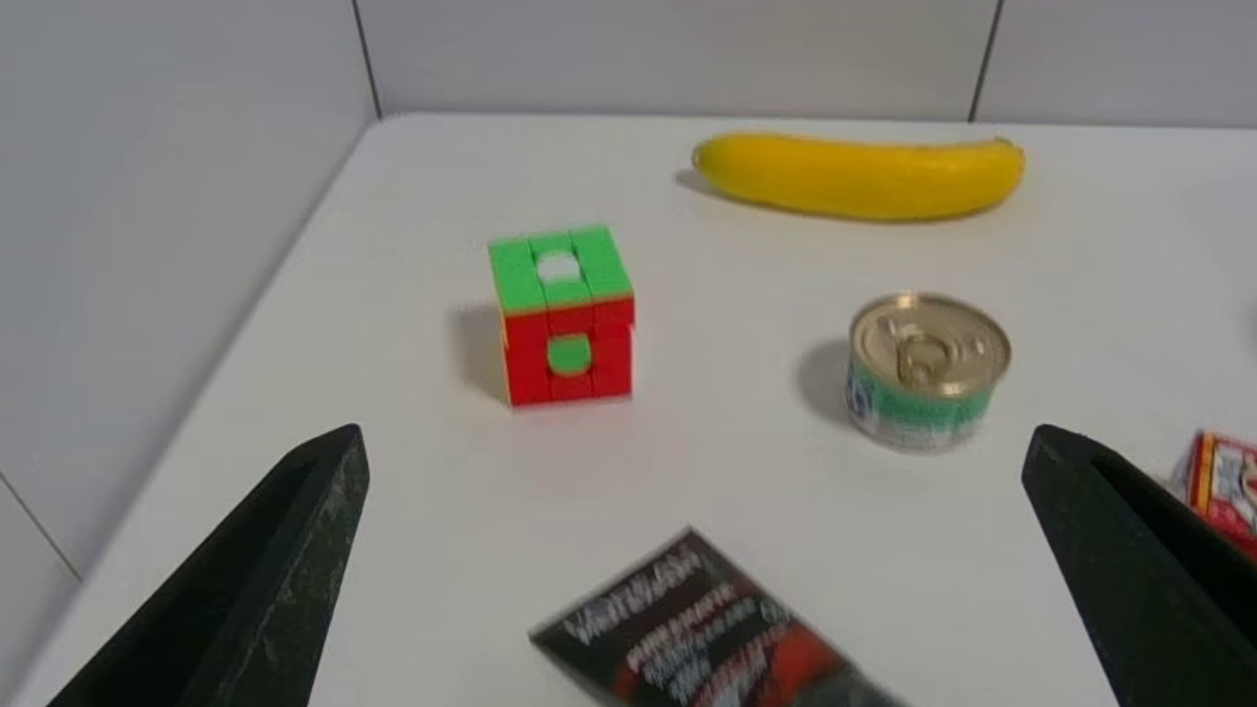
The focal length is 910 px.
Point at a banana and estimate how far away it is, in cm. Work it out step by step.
Location: (812, 175)
Endpoints: (701, 174), (1019, 181)
Size in pixels = √((1019 − 701)² + (181 − 174)²) = 318 px
Real size ≈ 17.5 cm
Distance from the camera = focal length × real size ÷ size in pixels = 910 × 17.5 ÷ 318 = 50.1 cm
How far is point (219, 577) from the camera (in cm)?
9.0
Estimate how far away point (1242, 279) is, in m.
0.457
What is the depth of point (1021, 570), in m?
0.339
